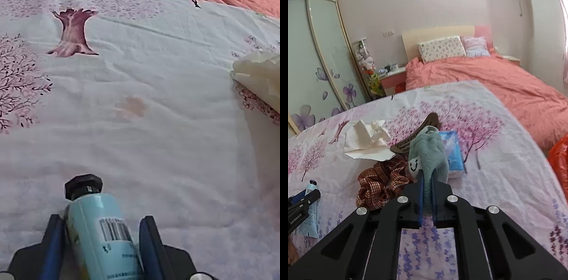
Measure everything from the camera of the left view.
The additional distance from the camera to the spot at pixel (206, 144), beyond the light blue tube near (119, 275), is 8.3 cm.
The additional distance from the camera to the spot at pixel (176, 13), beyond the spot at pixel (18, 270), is 23.4 cm.
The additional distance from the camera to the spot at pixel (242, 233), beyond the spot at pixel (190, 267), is 5.6 cm.
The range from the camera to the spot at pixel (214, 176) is 16.1 cm.
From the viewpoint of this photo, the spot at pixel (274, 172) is 17.2 cm away.
